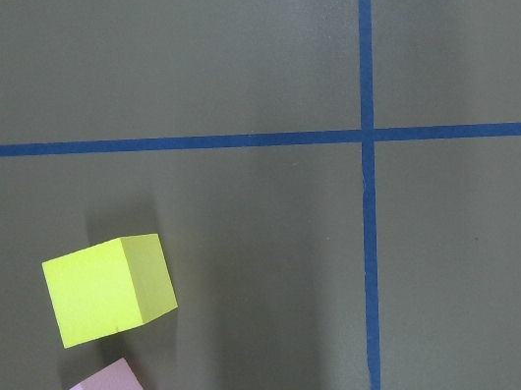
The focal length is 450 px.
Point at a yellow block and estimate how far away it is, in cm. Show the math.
Location: (110, 287)
Edges: (97, 245), (123, 331)
Apparent size = √((123 − 97)² + (331 − 245)²) = 90 px
Real size ≈ 6.2 cm
Depth = focal length × real size ÷ apparent size = 450 × 6.2 ÷ 90 = 31.0 cm
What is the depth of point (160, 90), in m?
0.38
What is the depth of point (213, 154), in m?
0.37
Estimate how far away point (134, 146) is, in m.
0.38
